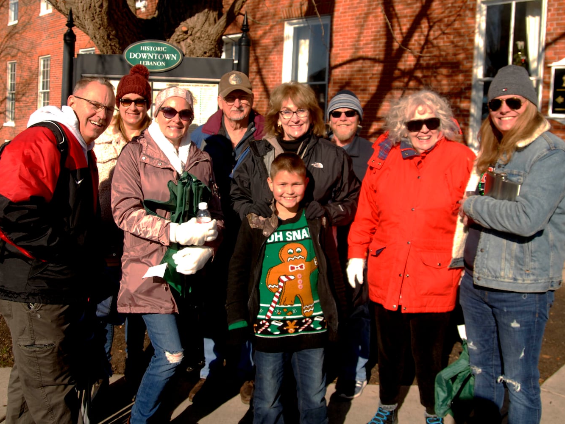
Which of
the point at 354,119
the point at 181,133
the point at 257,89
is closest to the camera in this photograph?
the point at 181,133

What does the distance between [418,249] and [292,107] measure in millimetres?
1199

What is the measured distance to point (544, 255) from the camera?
248 centimetres

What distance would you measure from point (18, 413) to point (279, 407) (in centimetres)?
136

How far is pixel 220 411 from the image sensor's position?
3313mm

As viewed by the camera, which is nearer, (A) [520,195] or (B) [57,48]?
(A) [520,195]

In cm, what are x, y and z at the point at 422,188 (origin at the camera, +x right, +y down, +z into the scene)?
(78, -13, 283)

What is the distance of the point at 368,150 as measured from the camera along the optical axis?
12.4ft

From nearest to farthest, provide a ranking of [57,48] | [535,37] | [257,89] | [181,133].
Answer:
[181,133]
[535,37]
[257,89]
[57,48]

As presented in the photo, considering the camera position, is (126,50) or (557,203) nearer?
(557,203)

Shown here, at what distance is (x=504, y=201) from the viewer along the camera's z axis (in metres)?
2.49

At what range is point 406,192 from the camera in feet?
9.41

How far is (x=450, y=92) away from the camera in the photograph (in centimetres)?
865

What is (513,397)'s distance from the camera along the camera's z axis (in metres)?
2.59

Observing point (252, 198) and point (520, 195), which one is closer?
point (520, 195)

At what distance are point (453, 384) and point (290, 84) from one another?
2131mm

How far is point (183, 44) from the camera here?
19.3 feet

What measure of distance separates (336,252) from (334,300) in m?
0.28

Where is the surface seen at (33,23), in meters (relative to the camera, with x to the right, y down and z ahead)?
(-8.76, -6.65, 17.60)

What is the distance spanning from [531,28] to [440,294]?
22.7ft

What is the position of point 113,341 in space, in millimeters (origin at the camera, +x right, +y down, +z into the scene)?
(-1499, 1146, 4449)

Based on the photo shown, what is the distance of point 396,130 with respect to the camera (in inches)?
119

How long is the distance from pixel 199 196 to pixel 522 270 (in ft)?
5.50
